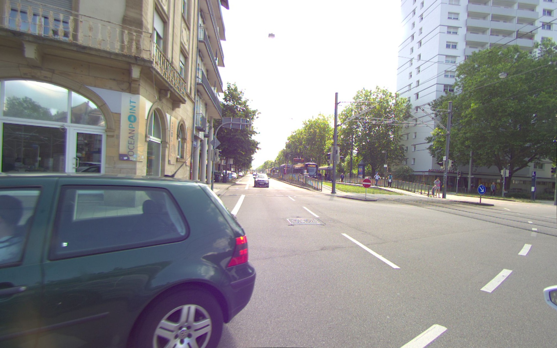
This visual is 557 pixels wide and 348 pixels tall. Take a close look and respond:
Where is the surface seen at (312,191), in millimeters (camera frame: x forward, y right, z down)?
(22151, 2476, 1158)

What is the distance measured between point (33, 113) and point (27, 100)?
396 mm

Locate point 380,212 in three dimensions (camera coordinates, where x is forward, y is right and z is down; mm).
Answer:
(11734, 4118, 1422)

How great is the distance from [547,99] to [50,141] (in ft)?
154

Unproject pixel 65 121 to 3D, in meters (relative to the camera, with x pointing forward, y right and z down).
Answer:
(9.09, -6.83, -1.66)

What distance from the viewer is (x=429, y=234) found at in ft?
24.9

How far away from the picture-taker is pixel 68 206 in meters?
2.01

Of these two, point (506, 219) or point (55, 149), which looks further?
point (55, 149)

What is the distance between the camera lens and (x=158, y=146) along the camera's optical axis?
13.1 meters

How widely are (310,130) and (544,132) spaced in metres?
49.2

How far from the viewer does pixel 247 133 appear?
42.0 meters

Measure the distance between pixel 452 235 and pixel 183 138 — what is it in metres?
14.1

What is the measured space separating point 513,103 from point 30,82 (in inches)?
1823

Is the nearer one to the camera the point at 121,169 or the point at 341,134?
the point at 121,169

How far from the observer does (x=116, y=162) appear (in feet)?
31.7

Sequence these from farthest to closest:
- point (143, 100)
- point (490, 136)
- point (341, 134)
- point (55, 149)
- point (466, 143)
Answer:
point (341, 134) → point (466, 143) → point (490, 136) → point (55, 149) → point (143, 100)

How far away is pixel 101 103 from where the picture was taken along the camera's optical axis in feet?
30.5

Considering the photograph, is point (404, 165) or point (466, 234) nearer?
point (466, 234)

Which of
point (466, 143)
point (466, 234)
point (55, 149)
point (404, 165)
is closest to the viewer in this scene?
point (466, 234)

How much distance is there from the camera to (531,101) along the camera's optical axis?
3548 centimetres

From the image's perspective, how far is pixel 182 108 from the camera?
1607 centimetres

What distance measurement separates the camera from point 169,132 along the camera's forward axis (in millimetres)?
13775

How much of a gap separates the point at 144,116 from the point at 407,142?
64.7m
